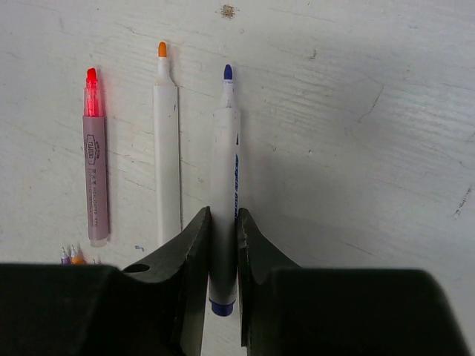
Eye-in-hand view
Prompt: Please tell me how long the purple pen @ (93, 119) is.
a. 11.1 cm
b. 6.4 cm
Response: a

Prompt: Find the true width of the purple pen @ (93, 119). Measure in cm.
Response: 1.1 cm

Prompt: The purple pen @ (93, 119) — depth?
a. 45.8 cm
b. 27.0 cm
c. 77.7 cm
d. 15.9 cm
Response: d

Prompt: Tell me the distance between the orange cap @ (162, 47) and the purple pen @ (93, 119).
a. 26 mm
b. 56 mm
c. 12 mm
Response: b

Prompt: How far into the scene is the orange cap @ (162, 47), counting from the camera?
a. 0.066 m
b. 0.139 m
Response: b

